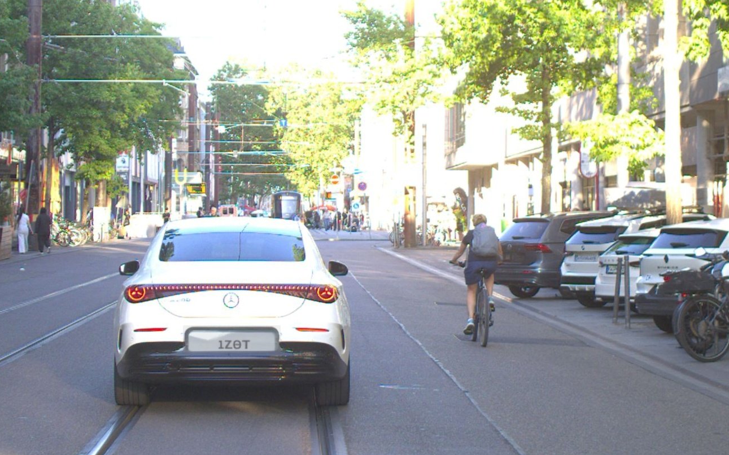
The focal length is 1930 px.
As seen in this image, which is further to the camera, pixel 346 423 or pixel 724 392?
pixel 724 392

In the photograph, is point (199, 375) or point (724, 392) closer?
point (199, 375)

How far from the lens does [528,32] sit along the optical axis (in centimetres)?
4275

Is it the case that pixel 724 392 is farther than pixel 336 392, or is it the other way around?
pixel 724 392

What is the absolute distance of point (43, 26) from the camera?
59548 mm

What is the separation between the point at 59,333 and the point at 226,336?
999 cm

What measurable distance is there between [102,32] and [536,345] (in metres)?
45.9

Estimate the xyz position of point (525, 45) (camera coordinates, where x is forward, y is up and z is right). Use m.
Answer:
(42.68, 3.98, 3.55)

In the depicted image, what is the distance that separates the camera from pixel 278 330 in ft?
45.3

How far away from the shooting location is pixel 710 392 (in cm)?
1788

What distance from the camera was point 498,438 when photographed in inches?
525

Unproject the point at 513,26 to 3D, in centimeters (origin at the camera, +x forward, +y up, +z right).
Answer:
(4108, 423, 316)

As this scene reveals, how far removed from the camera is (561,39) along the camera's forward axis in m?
42.0

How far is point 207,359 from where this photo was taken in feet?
45.4

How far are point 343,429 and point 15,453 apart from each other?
276cm

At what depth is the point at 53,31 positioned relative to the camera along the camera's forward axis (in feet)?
220

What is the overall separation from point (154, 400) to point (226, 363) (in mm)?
1052

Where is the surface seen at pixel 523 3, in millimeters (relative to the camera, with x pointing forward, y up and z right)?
(41017, 4719, 3356)

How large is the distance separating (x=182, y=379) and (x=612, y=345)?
36.8ft

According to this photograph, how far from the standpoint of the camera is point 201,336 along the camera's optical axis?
45.2 ft

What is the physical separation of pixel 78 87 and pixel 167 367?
59407mm
